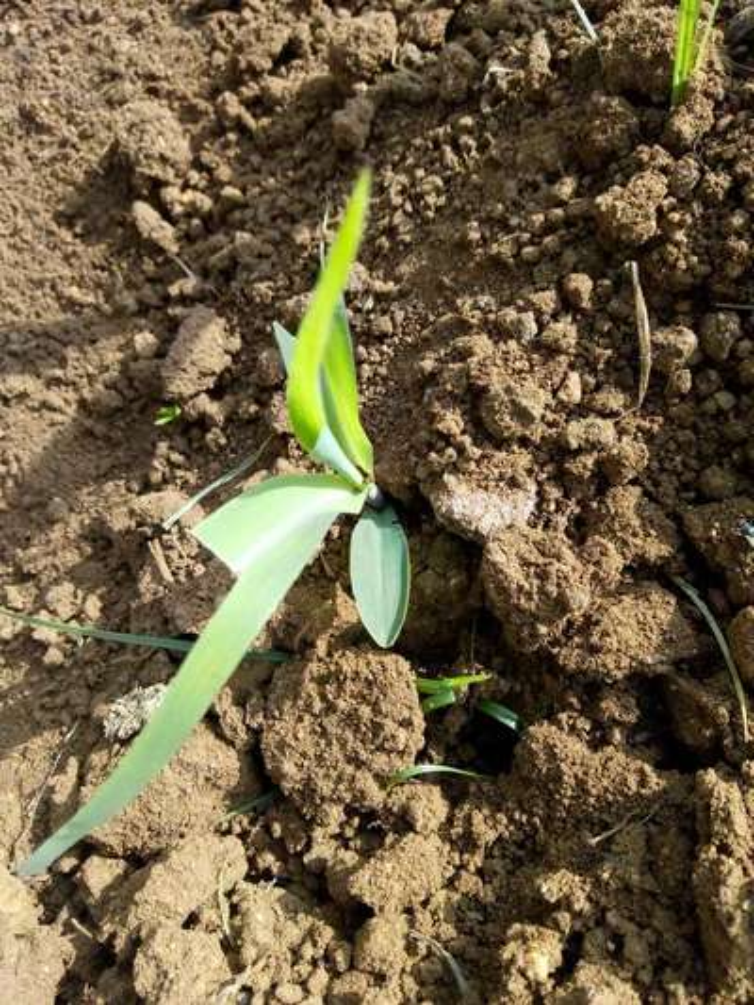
Using depth, how far is the young corn plant at (279, 534) from the broad green leaf at (196, 677)? Give it in inches. Answer: 1.9 in
Using depth, how far is the dirt clump at (342, 730) from the curled young leaf at (332, 357)? Give it in inches. Answer: 3.6 in
For a two-finger grasp, how wide is the curled young leaf at (332, 357)? Give it in inches. Answer: 0.7 in
Quick one: is the dirt clump at (342, 730) under 0.7 in wide? Answer: no
What is the true length of the young corn plant at (279, 534), not its size in pixels? Give it in inches. Answer: 6.9 in
